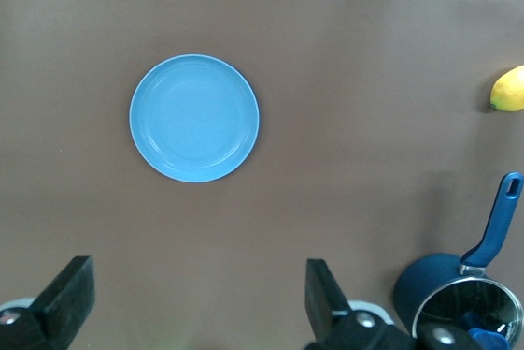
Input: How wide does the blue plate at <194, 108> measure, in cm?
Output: around 19.8 cm
